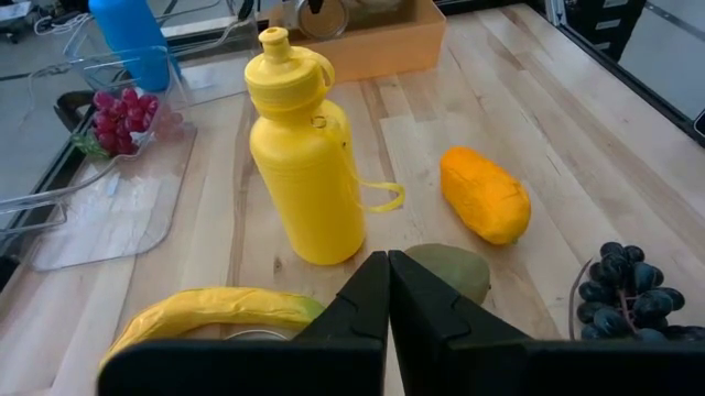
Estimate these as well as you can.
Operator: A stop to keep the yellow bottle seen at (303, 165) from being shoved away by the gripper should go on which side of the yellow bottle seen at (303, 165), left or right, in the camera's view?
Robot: left
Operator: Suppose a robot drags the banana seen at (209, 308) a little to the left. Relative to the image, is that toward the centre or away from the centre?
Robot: away from the centre
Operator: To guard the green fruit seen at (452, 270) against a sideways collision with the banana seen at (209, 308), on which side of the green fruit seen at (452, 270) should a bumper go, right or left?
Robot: left
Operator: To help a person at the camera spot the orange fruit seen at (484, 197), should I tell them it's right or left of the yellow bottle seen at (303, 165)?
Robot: right
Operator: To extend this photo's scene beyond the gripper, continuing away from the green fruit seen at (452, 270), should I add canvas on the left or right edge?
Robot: left
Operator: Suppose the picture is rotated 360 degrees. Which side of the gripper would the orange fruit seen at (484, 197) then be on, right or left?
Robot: right
